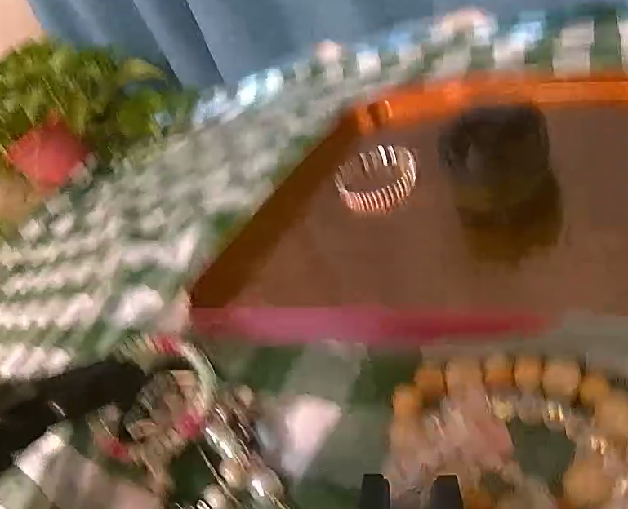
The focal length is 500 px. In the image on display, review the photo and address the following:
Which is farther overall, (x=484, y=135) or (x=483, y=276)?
(x=484, y=135)

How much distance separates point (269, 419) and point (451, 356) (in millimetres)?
75

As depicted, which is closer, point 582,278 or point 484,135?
point 582,278

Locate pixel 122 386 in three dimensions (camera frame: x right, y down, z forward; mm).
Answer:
(-78, 48, 186)

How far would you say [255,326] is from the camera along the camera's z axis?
0.226m

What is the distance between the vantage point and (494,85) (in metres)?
0.346

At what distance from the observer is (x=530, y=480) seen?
0.373 ft

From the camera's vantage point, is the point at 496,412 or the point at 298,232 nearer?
the point at 496,412

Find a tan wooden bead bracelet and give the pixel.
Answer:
(571, 379)

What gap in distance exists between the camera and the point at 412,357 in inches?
7.05

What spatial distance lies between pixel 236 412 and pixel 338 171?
0.207m

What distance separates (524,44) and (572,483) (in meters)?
0.442

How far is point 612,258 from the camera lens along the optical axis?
0.574ft

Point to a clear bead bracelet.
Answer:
[456, 428]

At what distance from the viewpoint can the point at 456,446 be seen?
0.435 feet

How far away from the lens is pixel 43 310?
450 mm

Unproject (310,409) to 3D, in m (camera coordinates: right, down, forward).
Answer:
(-0.002, 0.058, 0.183)

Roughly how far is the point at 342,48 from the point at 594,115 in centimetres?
44.5

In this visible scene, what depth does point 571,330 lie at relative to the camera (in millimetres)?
136
